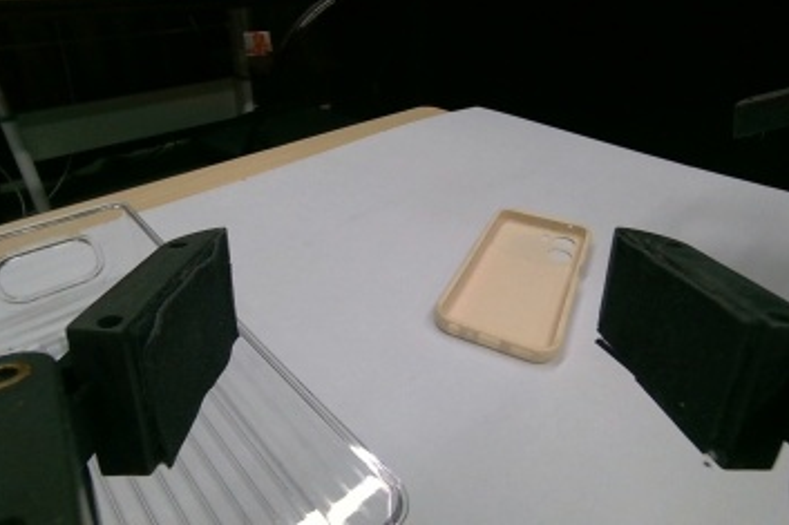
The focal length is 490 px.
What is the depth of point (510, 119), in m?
0.687
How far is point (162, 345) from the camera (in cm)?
7.1
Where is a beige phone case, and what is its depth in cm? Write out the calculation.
Pixel: (506, 302)
Opposite edges: (461, 267), (573, 298)
Apparent size = sqrt((573 - 461)**2 + (298 - 267)**2) = 116 px
True size ~ 8.1 cm
Depth = focal length * true size / apparent size = 490 * 8.1 / 116 = 34.2 cm
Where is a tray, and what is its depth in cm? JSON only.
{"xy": [276, 465], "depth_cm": 23.1}
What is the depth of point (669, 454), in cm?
24.3
